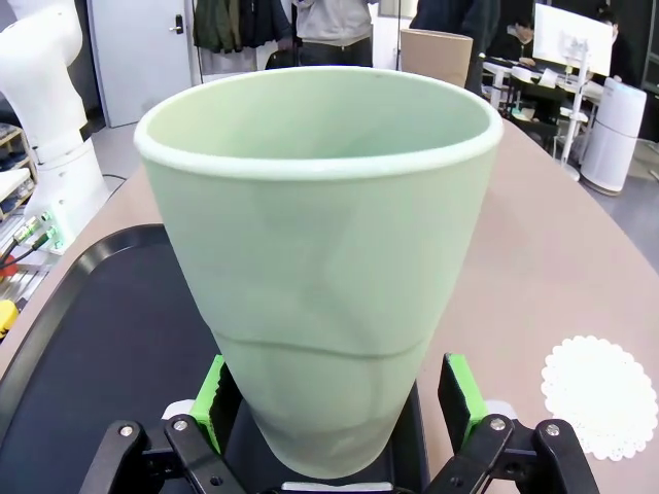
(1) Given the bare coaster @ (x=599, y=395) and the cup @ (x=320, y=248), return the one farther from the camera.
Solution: the bare coaster
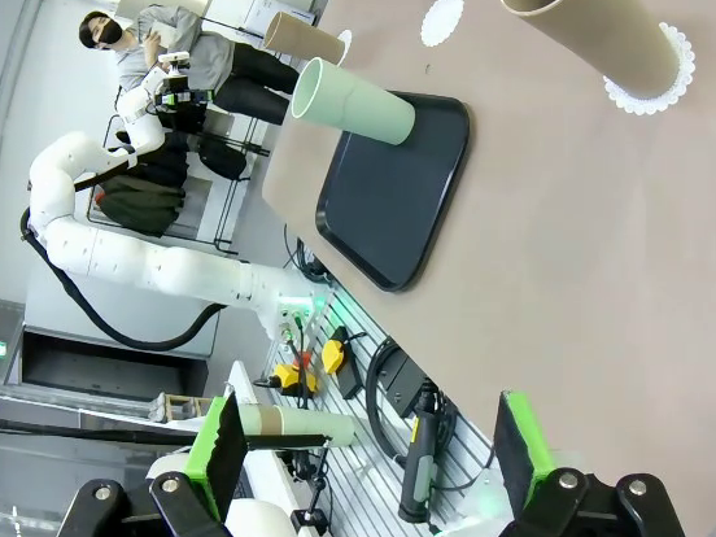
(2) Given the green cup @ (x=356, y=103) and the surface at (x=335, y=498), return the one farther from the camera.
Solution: the surface at (x=335, y=498)
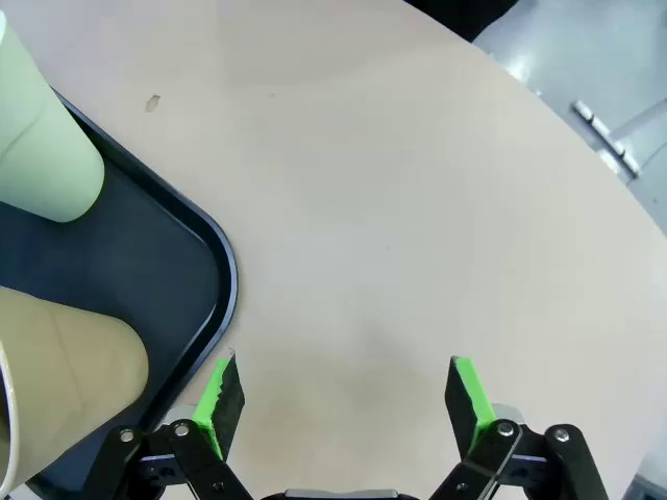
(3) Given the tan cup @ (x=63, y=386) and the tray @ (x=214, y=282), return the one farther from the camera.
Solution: the tray
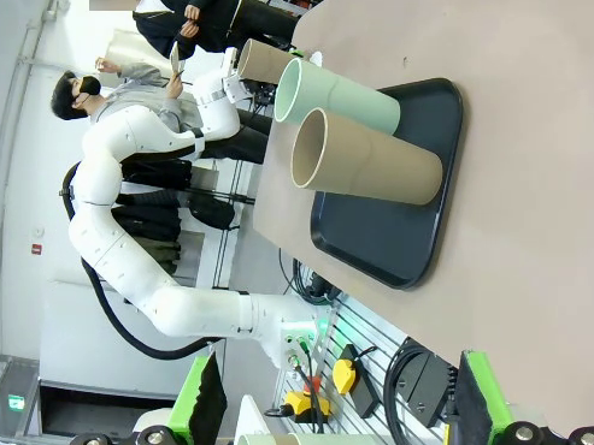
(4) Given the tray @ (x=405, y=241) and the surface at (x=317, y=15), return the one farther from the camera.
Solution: the surface at (x=317, y=15)
